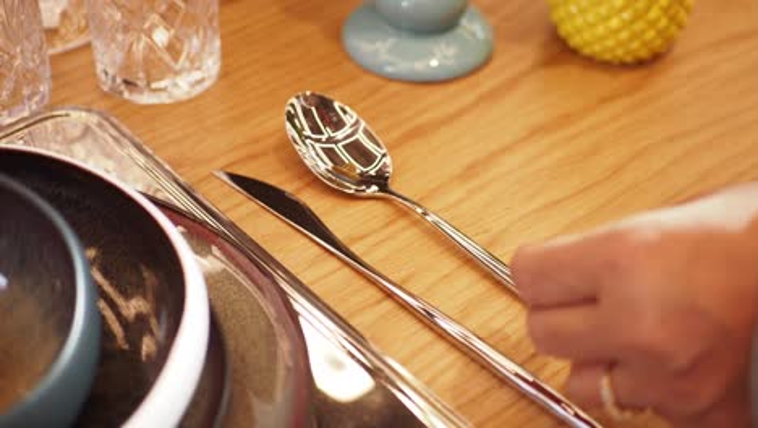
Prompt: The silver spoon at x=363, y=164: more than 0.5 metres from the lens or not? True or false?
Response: True.

